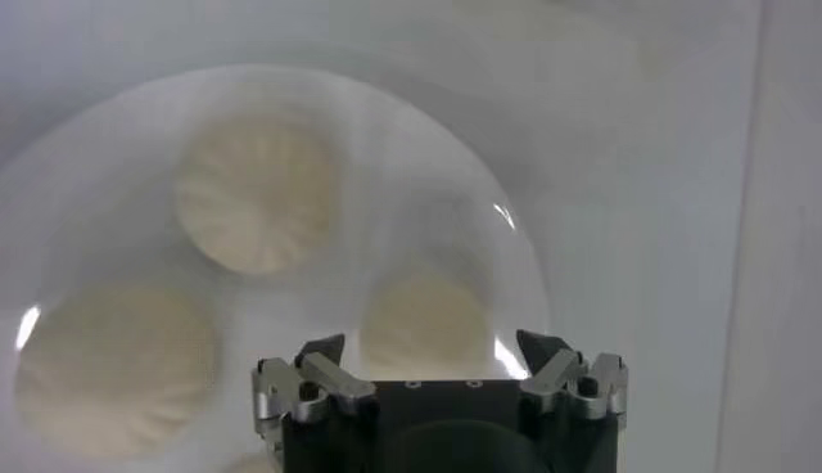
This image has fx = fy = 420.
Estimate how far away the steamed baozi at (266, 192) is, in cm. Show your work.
True size ≈ 8.4 cm
Edges: (176, 203), (338, 185)
Apparent size = √((338 - 176)² + (203 - 185)²) = 163 px
Distance from the camera = focal length × true size / apparent size = 420 × 8.4 / 163 = 21.6 cm
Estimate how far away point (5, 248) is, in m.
0.19
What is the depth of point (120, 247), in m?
0.21
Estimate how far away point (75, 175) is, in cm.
19.3
